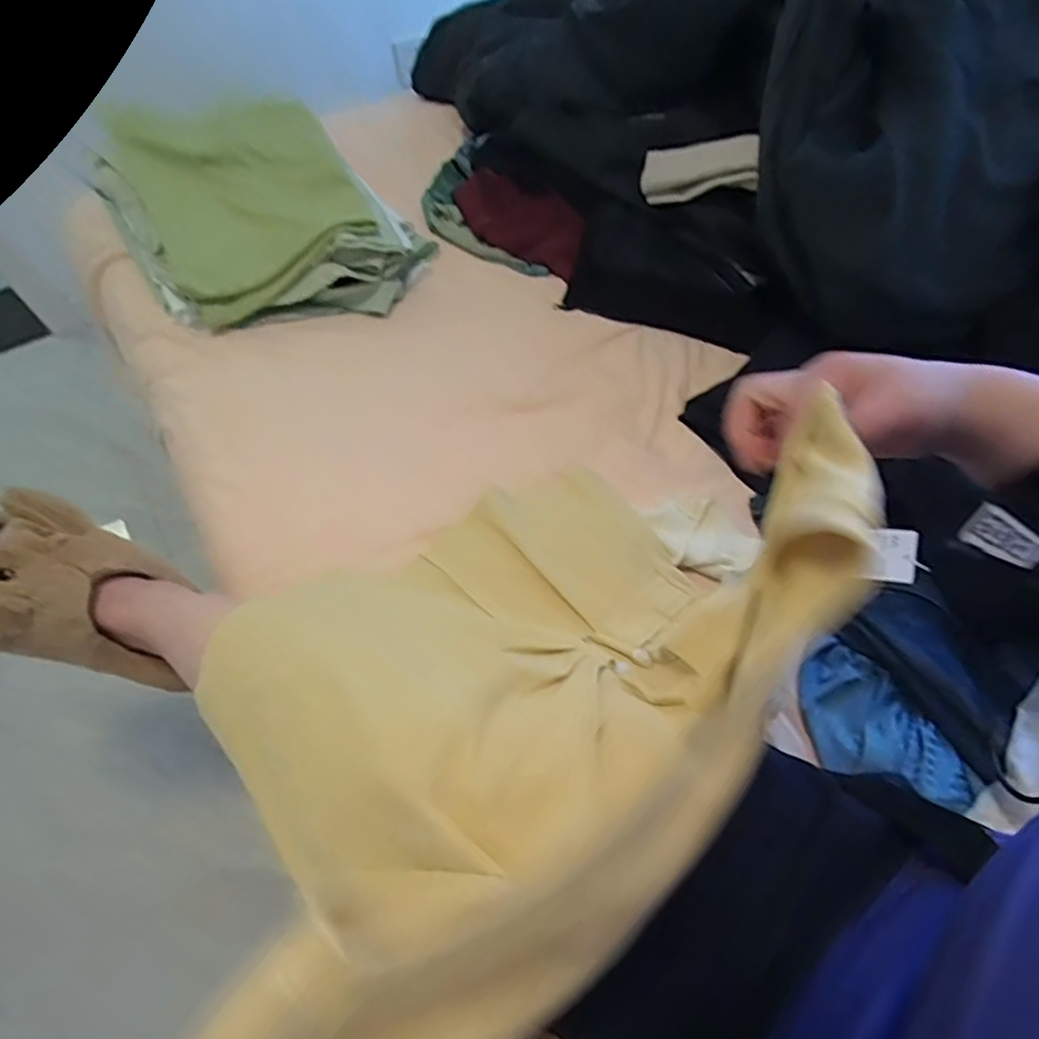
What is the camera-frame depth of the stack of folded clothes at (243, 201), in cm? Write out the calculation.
Edge pixels: (123, 242), (434, 242)
Real size across the line of sight ≈ 41.2 cm
Size in the image = 434 − 123 = 311 px
Focal length ≈ 620 px
Depth = focal length × real size / size in the image = 620 × 41.2 / 311 = 82.1 cm
